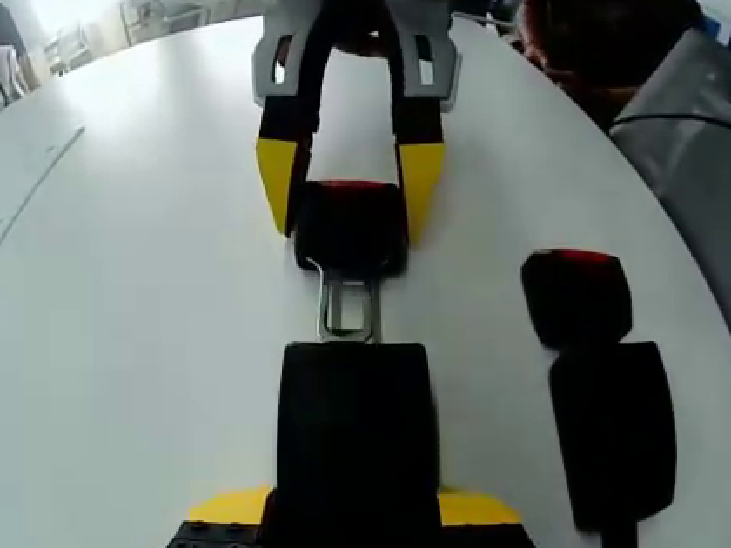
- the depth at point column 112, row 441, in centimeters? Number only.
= 12.2
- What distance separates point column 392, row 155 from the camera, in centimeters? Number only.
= 24.8
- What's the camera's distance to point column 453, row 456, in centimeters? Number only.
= 12.8
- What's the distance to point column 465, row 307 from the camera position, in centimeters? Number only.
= 17.2
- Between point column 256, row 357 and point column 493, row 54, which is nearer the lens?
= point column 256, row 357
